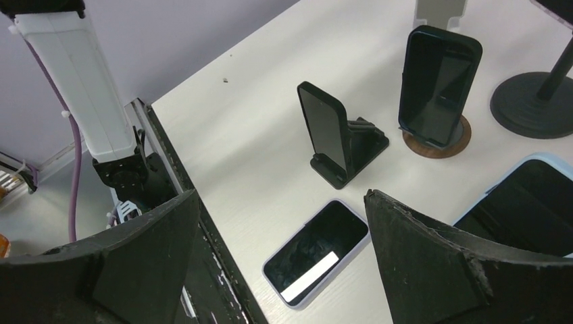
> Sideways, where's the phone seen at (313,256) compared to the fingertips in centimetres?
3.9 centimeters right.
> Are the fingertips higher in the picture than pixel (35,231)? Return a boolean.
True.
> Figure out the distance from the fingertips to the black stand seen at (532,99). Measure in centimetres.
44.3 centimeters.
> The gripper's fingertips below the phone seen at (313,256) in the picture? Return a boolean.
False.
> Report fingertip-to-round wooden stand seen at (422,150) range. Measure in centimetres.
34.5 centimeters.
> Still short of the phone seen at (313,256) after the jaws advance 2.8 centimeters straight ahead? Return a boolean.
True
